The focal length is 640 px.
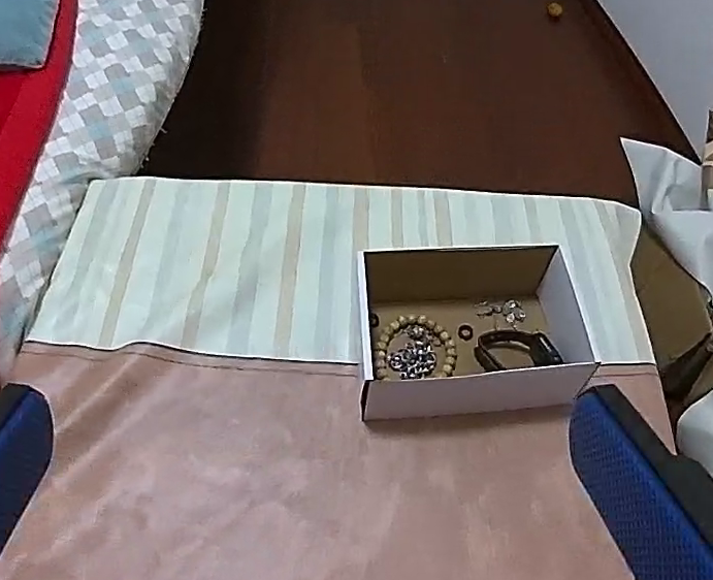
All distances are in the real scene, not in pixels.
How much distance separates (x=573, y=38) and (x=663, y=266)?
102.2 centimetres

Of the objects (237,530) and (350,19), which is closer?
(237,530)

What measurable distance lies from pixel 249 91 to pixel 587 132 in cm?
84.3

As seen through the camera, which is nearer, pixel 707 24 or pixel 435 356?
pixel 435 356

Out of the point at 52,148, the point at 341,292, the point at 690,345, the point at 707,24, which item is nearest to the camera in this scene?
the point at 341,292

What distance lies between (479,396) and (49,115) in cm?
56.2

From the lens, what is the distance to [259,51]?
1.581m

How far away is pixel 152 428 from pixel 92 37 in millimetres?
570

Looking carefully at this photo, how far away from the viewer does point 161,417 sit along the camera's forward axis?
19.45 inches

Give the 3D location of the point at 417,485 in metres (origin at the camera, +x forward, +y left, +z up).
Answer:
(0.477, -0.048, -0.153)

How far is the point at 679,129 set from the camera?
4.456 ft

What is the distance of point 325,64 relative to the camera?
1.562 m

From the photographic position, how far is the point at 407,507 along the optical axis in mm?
466

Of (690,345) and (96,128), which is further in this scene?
(690,345)

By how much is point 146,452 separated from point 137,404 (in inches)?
1.75

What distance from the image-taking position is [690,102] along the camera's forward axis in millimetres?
1293

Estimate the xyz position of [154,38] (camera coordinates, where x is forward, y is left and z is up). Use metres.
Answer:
(0.815, 0.286, 0.352)

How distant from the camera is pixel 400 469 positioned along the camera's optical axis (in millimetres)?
484

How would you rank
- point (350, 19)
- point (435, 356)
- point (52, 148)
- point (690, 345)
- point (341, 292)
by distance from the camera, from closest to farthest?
point (435, 356)
point (341, 292)
point (52, 148)
point (690, 345)
point (350, 19)

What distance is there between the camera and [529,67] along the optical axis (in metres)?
1.608

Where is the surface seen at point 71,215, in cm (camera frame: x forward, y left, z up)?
(60.7, 29.4, 7.2)

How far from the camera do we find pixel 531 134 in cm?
143.8

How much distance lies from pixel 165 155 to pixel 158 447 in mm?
980
